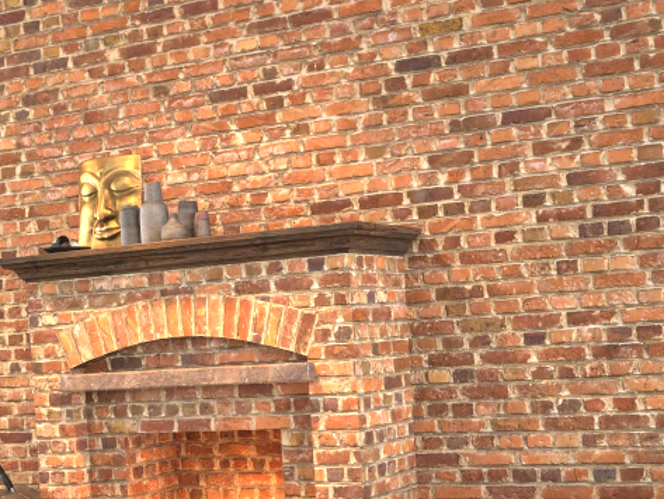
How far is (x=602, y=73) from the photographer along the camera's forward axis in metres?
5.43

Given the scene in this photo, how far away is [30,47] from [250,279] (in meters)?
2.24

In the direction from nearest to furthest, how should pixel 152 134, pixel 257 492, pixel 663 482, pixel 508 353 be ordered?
1. pixel 663 482
2. pixel 508 353
3. pixel 257 492
4. pixel 152 134

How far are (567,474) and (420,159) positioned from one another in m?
1.60

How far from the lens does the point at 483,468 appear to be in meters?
5.62

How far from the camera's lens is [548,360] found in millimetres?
5496

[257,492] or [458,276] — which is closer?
[458,276]

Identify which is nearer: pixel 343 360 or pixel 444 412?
pixel 343 360

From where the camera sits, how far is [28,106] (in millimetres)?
6995

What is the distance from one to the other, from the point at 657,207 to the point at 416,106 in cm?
125

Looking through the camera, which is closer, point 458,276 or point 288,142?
point 458,276

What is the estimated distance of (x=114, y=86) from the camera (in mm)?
6715

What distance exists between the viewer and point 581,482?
539 cm

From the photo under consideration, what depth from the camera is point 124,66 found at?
669 centimetres

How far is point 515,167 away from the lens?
18.4 ft

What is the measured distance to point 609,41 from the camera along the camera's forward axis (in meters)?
5.42

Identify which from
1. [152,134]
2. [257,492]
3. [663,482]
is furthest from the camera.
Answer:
[152,134]

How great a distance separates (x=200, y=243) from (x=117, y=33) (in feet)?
5.33

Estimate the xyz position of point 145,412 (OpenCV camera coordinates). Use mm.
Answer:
(-894, 785, 6004)

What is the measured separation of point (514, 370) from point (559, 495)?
595 mm

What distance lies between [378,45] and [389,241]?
970 millimetres

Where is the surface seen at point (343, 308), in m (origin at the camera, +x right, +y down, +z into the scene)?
(0.05, 0.26, 5.39)

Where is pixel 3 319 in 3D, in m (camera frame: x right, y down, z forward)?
(-1.82, 0.40, 7.04)
